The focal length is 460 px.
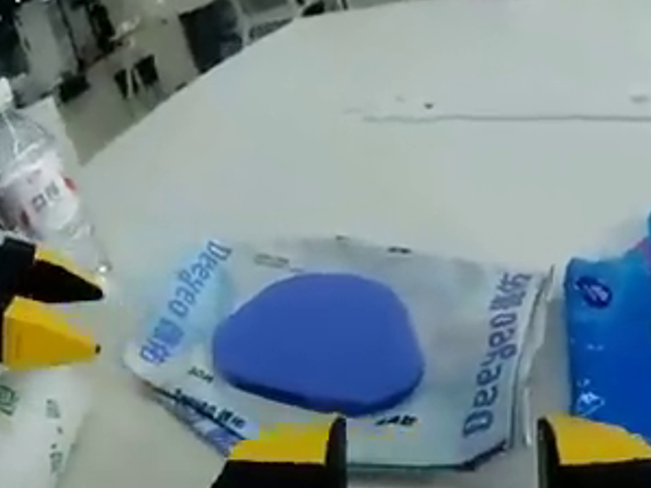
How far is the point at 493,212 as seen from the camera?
0.266 metres

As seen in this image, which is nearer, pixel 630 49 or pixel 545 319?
pixel 545 319

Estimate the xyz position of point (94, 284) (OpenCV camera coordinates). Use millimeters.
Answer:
(-137, 24, 246)

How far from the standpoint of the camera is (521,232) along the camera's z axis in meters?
0.245

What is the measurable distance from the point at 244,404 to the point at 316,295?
67 mm

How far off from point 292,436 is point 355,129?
1.155ft

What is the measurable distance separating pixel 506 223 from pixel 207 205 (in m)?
0.247

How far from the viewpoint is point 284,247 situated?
27.6 centimetres

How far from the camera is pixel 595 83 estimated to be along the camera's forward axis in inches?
14.27

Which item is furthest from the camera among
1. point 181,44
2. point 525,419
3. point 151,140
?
point 181,44

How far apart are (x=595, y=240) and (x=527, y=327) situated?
9.0 cm

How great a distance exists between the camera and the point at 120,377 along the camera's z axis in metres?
0.255

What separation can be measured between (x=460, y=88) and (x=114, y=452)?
1.392 feet

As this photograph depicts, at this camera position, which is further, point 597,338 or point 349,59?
point 349,59

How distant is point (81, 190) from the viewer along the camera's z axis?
1.778 feet

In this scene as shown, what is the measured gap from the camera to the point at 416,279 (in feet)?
0.734

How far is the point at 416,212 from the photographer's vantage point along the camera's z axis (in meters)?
0.290

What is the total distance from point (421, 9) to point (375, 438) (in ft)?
2.726

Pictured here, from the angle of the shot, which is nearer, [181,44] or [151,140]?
[151,140]

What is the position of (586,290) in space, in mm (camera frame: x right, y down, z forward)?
(116, 22, 182)

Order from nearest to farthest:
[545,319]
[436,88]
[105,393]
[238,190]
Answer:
[545,319] < [105,393] < [238,190] < [436,88]

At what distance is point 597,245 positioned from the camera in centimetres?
21.5

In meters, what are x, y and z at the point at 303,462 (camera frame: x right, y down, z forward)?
(-0.007, 0.046, 0.090)
